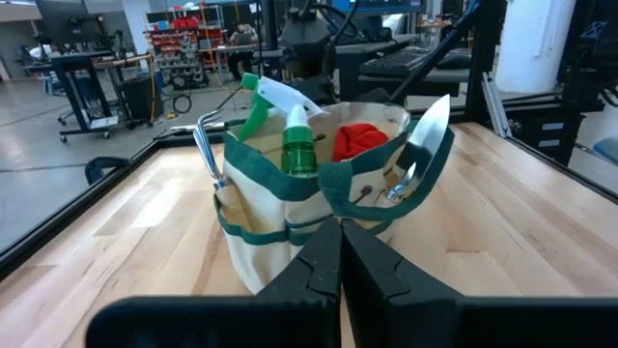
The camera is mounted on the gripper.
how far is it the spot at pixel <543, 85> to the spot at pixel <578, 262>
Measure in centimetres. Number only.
445.8

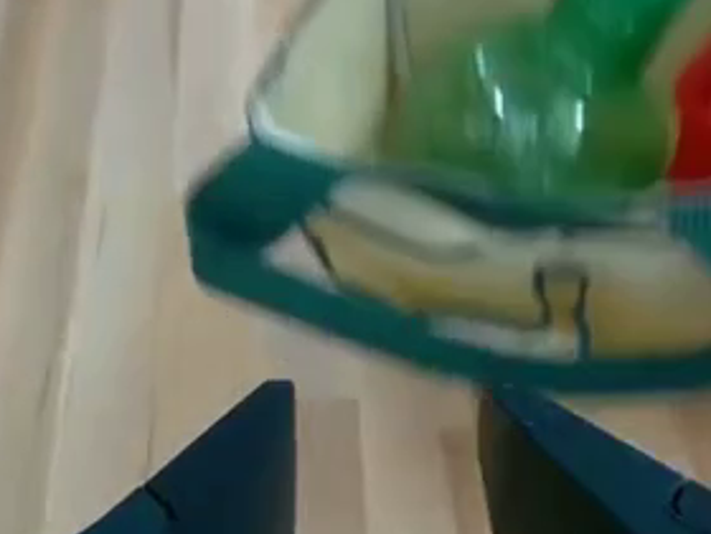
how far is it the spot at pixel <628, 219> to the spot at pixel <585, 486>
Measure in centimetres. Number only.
12.5

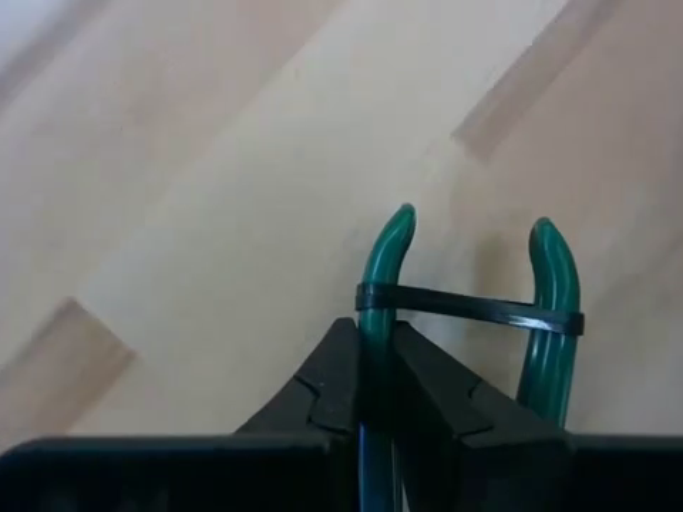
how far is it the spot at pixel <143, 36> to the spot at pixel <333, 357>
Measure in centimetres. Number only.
9.7

